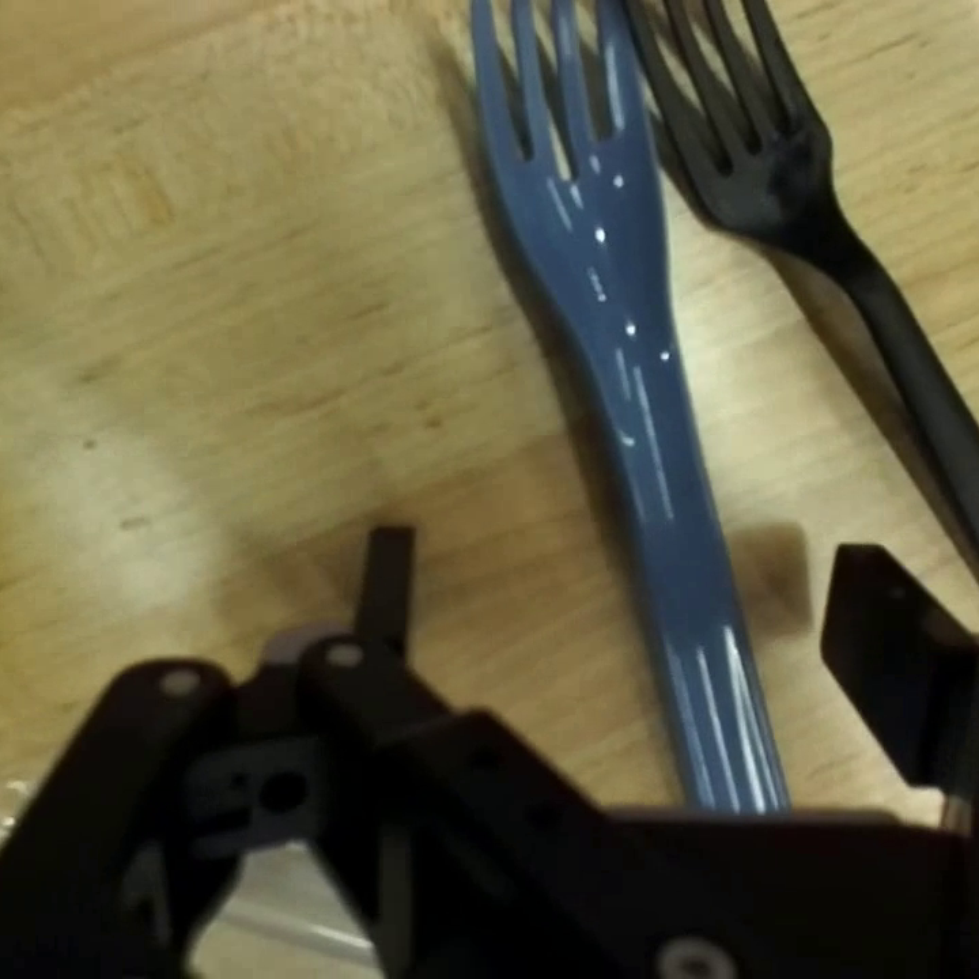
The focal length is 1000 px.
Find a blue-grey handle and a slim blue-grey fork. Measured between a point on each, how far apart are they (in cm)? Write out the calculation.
Blue-grey handle: at (705, 668), depth ≈ 16.5 cm
Slim blue-grey fork: at (585, 215), depth ≈ 15.6 cm
Gap in the image plane ≈ 7.5 cm
Depth gap = 16.5 - 15.6 = 0.9 cm
Distance = √(gap in the image plane² + depth gap²) = √(7.5² + 0.9²) = 7.6 cm
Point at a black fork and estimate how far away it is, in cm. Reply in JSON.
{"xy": [748, 133], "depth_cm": 16.3}
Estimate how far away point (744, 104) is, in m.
0.162
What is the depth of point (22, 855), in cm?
8.7
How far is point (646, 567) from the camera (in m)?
0.163
